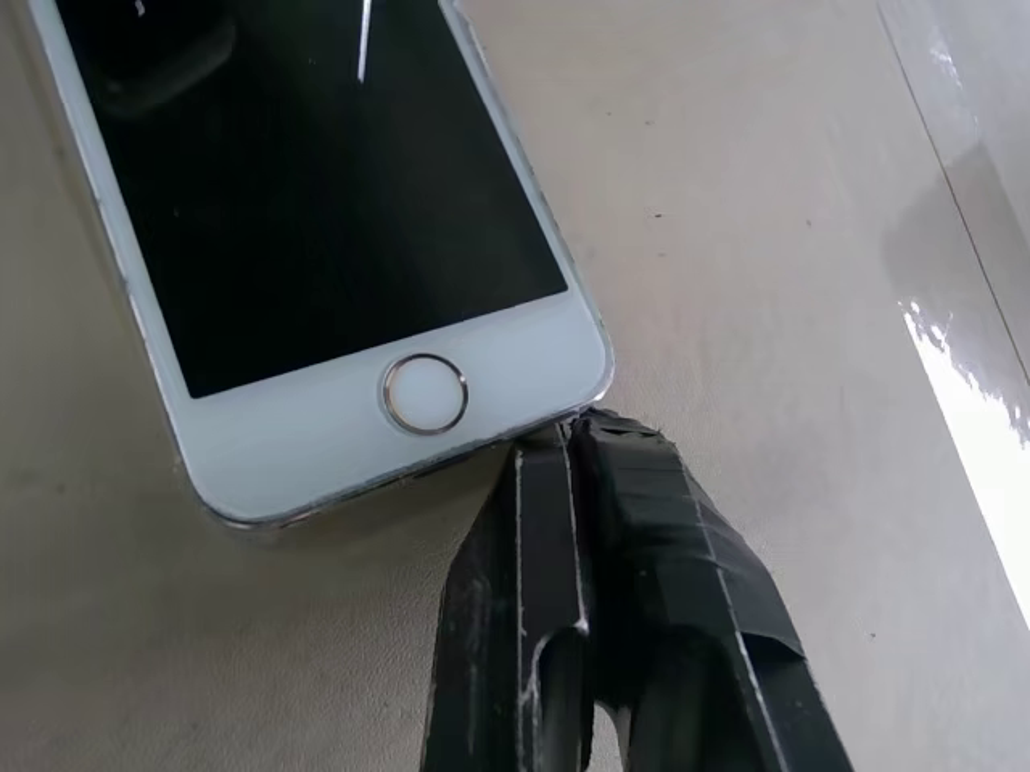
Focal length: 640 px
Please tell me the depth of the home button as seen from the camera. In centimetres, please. About 8.7 centimetres
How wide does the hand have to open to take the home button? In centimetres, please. About 1.2 centimetres
